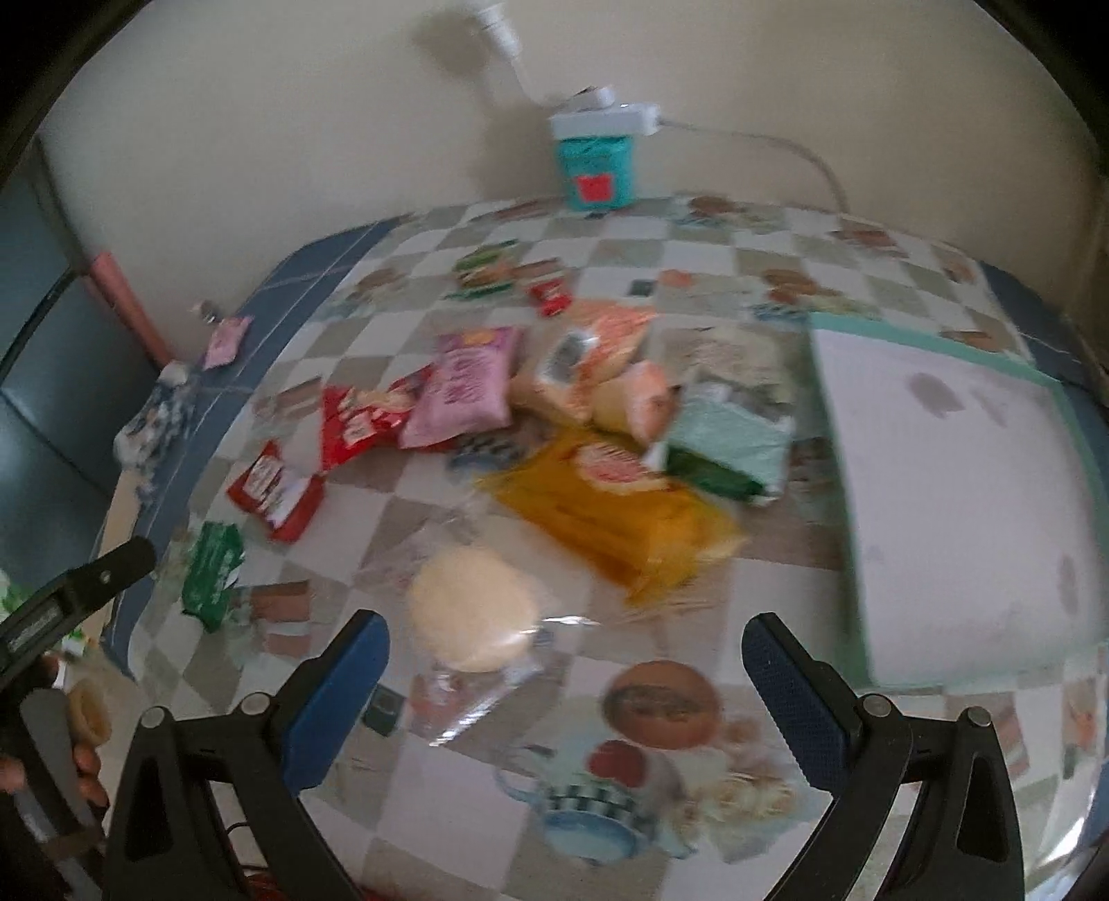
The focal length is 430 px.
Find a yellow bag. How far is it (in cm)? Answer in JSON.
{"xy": [641, 527], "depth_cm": 17.0}
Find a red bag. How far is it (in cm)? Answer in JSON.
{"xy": [275, 492], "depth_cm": 23.6}
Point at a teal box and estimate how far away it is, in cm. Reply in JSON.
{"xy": [598, 179], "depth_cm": 37.7}
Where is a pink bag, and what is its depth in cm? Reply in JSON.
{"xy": [464, 398], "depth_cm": 23.0}
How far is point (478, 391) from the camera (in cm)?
23.1
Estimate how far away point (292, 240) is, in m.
0.582
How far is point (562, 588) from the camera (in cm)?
20.2
